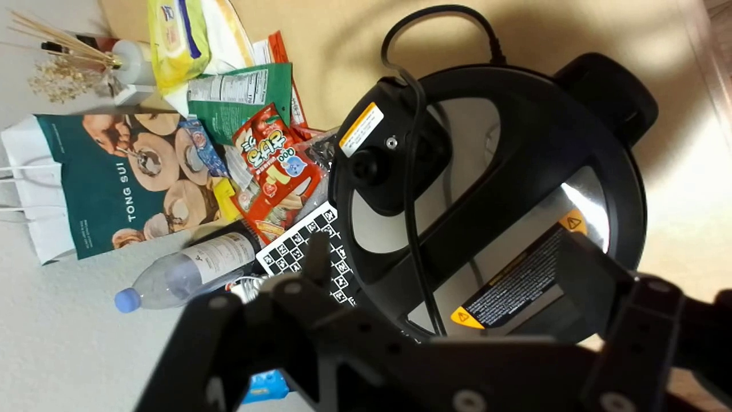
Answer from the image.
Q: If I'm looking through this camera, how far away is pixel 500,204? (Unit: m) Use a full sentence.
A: Looking through the camera, pixel 500,204 is about 0.295 meters away.
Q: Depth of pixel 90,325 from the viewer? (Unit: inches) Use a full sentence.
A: The z-distance from the camera to pixel 90,325 is 25.6 inches.
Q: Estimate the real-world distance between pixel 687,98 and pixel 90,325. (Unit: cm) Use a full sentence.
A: Going straight from pixel 687,98 to pixel 90,325 covers 87.1 centimeters.
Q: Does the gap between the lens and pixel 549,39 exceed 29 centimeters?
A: yes
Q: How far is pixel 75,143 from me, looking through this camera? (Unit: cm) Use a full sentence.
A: The camera sees pixel 75,143 at a depth of 60.2 centimeters.
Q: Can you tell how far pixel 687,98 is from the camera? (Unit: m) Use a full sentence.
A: In this image, the depth of pixel 687,98 is roughly 0.483 meters.
